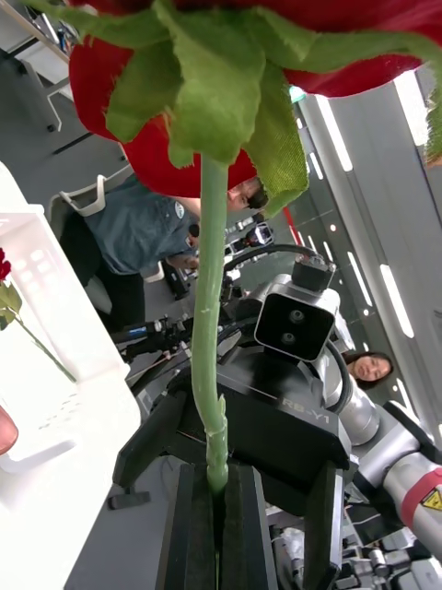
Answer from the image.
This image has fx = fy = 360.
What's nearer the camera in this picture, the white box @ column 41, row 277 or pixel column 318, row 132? Going with the white box @ column 41, row 277.
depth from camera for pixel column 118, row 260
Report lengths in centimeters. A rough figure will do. It's about 152cm away.
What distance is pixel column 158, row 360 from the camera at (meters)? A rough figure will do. Depth: 1.22m.
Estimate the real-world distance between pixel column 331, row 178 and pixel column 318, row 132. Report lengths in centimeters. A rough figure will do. About 72cm.
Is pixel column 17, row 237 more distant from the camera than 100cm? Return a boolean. false
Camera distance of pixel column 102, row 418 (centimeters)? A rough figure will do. The camera is 79cm from pixel column 102, row 418.
